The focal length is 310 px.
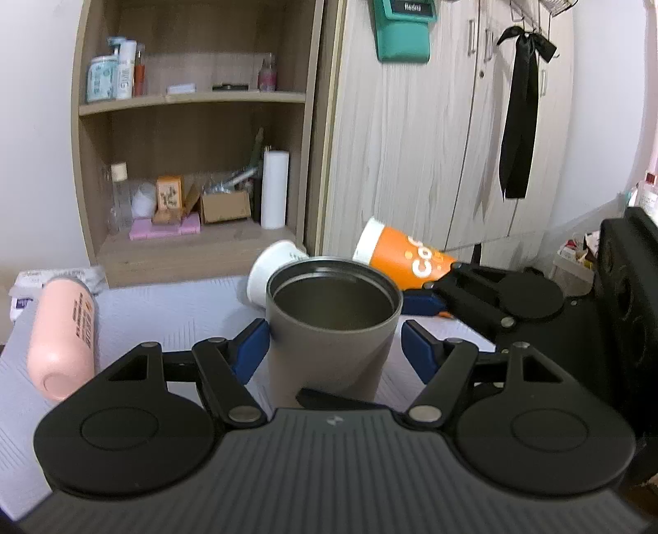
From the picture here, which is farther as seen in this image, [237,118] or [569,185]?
[569,185]

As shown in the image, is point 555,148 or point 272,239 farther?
point 555,148

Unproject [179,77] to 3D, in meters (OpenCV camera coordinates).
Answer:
(-0.408, -0.466, 0.640)

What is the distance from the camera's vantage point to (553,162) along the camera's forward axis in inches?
38.67

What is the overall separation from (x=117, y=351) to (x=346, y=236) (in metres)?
0.53

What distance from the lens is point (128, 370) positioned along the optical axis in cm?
7.4

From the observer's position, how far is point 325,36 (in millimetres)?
503

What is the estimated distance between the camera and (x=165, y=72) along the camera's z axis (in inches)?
24.27

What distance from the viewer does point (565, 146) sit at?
0.98m

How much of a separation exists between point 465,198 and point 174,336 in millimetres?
780

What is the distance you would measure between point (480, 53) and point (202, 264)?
84.5 cm

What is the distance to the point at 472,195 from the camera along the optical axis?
796 millimetres

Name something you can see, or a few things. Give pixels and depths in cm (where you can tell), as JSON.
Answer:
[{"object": "wardrobe", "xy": [432, 144], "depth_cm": 66.1}, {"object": "taupe metal cup", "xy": [333, 329]}, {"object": "grey cloth", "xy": [172, 308], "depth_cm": 28.2}, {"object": "pink bottle", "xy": [66, 329]}, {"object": "wooden shelf", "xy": [197, 173], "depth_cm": 77.5}, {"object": "orange paper cup", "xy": [403, 257], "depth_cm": 30.6}]

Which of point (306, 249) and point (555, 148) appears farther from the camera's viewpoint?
point (555, 148)

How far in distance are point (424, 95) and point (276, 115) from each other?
36.9 cm

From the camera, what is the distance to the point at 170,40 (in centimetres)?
57.6

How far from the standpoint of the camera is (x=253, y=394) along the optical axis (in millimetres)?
208

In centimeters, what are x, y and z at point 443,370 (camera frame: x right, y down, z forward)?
(3.1, 3.3, 7.8)
